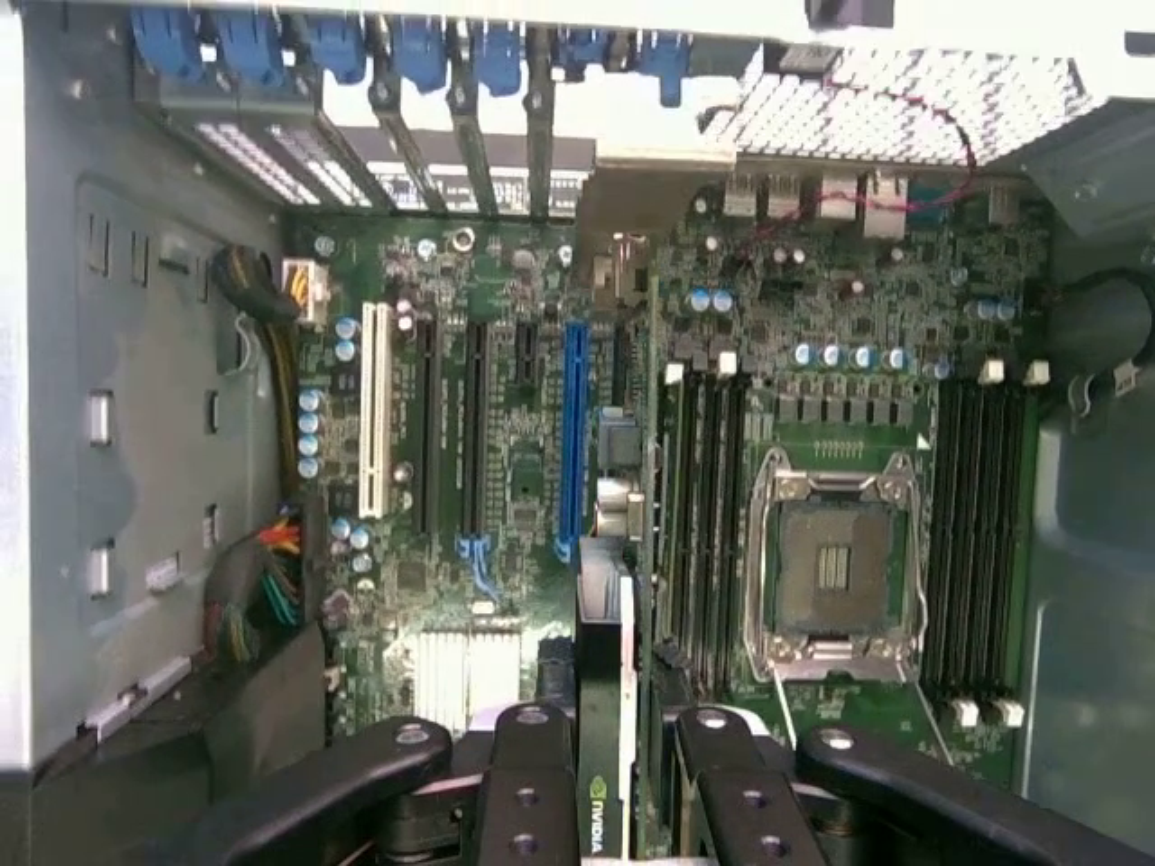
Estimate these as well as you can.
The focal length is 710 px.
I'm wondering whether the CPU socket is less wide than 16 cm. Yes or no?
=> yes
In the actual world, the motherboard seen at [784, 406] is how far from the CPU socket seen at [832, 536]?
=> 6.0 cm
